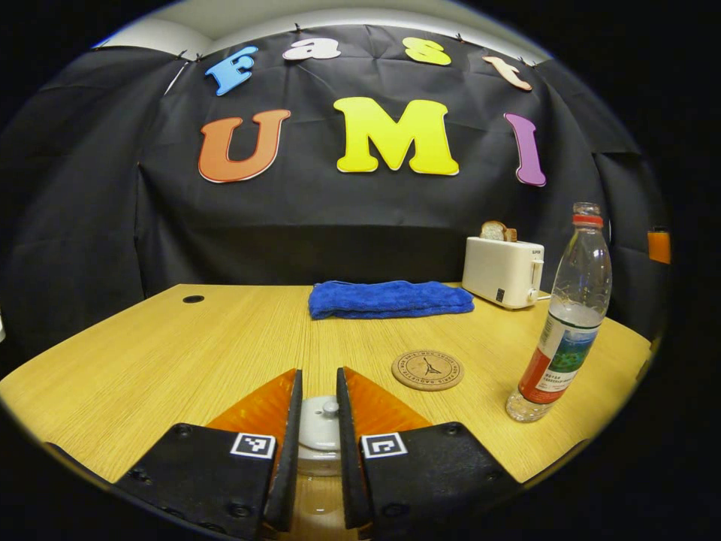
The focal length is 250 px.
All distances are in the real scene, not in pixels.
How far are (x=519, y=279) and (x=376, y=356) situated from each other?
1.141 ft

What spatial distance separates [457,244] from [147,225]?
95.5 centimetres

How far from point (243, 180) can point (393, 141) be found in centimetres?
43.3

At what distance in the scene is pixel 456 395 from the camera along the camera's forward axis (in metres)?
0.204

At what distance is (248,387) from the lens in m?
0.201

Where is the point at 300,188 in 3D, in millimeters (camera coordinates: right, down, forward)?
(-148, -244, 574)

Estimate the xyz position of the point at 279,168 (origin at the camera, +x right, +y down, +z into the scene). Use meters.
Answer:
(-0.207, -0.316, 0.568)

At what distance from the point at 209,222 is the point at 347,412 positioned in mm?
670

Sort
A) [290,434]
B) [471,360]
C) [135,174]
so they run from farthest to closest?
[135,174] > [471,360] > [290,434]

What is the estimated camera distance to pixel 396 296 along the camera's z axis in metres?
0.455

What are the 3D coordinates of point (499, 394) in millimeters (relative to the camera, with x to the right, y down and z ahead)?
(158, 147, 195)

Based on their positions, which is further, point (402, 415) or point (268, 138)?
point (268, 138)

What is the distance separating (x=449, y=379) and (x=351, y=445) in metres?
0.210

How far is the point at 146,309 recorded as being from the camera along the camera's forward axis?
1.168 feet

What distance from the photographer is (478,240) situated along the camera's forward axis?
0.528 meters

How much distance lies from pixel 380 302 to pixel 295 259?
287mm

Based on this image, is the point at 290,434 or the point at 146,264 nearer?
the point at 290,434

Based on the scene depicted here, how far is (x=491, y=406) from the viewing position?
17.6 cm

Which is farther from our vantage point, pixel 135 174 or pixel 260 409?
pixel 135 174

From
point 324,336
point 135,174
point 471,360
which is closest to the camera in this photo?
point 471,360

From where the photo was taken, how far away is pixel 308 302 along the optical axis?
451 mm

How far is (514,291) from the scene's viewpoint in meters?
0.423

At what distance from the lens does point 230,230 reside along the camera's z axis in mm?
574
